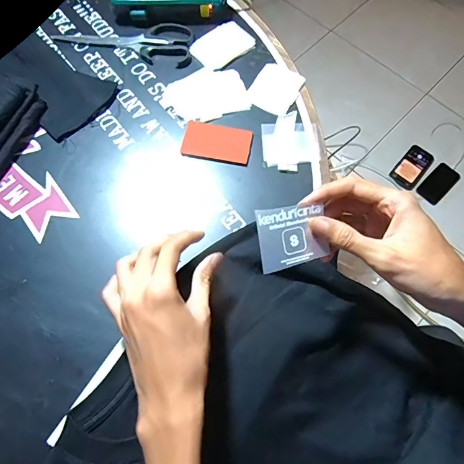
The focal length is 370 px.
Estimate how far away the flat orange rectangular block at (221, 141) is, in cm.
47.5
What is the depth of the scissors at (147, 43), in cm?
53.8
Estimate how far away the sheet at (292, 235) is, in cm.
31.1
